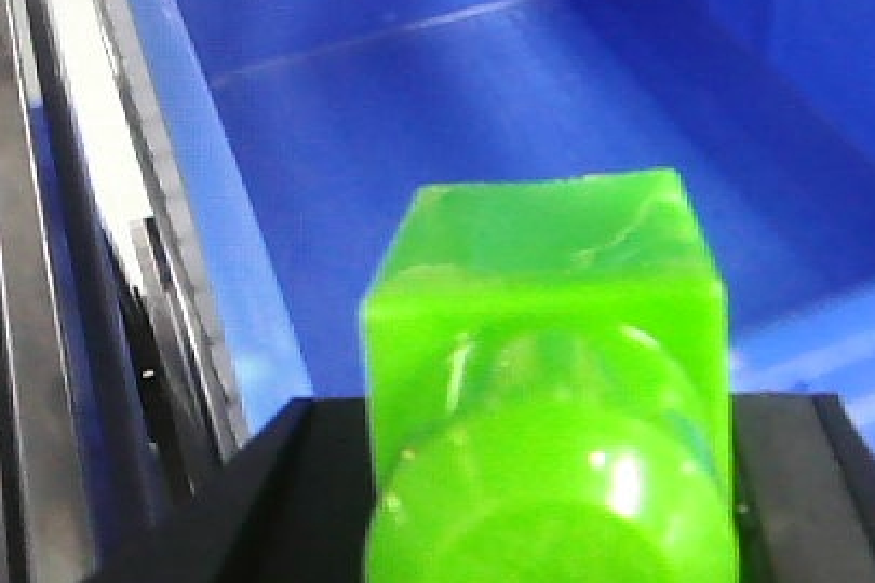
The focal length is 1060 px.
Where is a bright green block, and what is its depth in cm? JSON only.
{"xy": [554, 568], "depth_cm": 7.6}
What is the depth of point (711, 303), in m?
0.087
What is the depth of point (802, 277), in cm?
49.0
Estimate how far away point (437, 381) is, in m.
0.086
